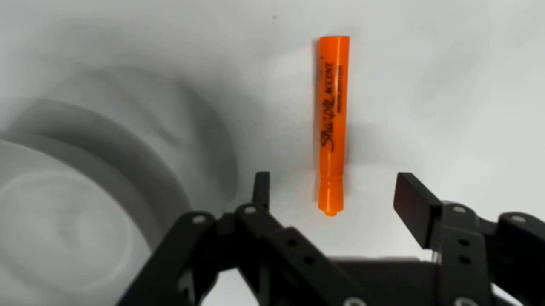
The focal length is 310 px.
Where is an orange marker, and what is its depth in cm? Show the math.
Position in the image: (334, 123)
Edge pixels: (331, 216), (334, 36)
Span in pixels = sqrt((334 - 331)**2 + (216 - 36)**2) = 180 px
Actual span ~ 11.8 cm
Depth = focal length * actual span / span in pixels = 310 * 11.8 / 180 = 20.3 cm
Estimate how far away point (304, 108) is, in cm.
20.8
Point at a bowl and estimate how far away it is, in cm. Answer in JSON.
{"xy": [64, 230], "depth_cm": 21.5}
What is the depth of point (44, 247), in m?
0.216
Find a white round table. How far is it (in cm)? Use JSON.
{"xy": [477, 111], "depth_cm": 21.9}
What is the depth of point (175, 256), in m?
0.095
